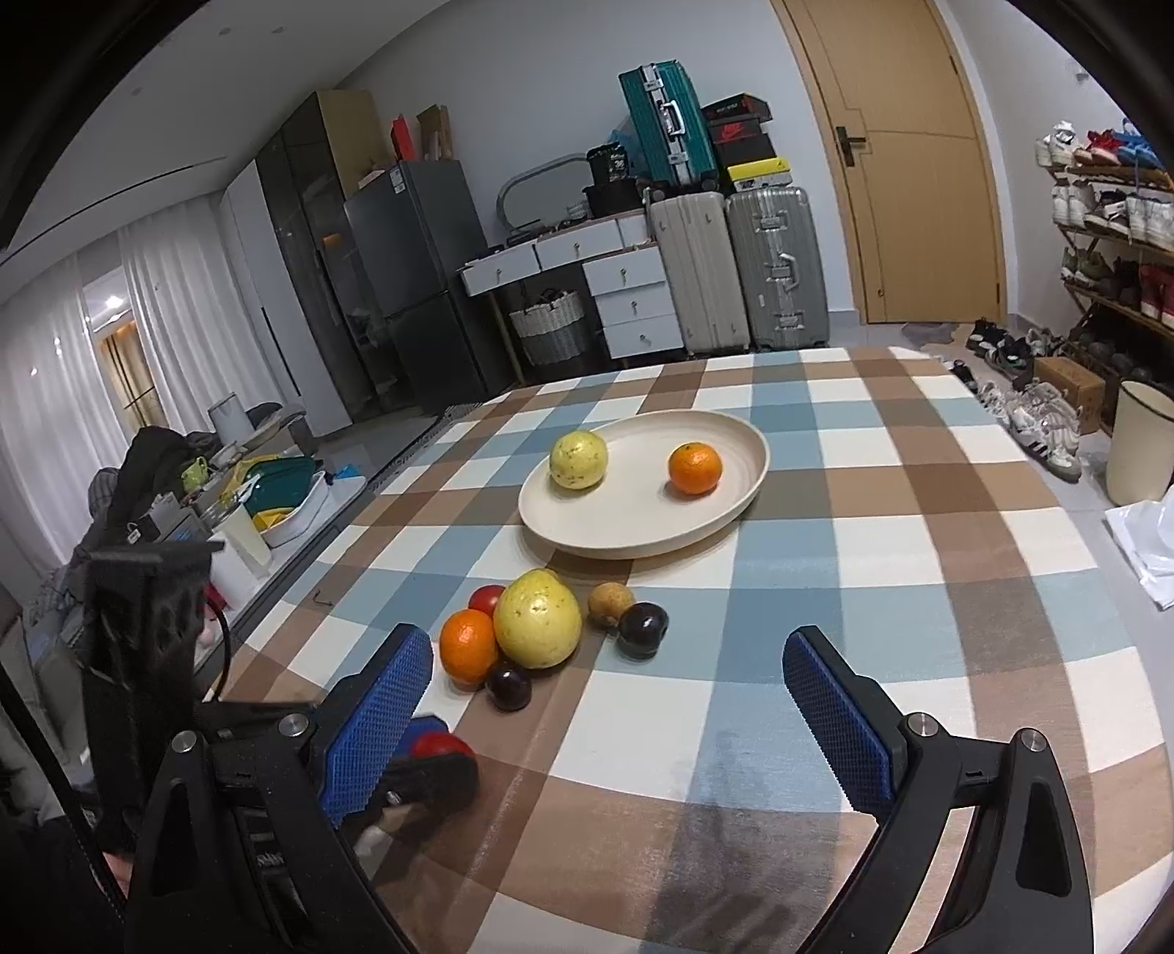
camera range to the orange at pixel 695,465:
319 mm
breadth of the large yellow-green fruit at pixel 536,617:
48 mm
the large yellow-green fruit at pixel 536,617 vs the cream plate nearer:
the large yellow-green fruit
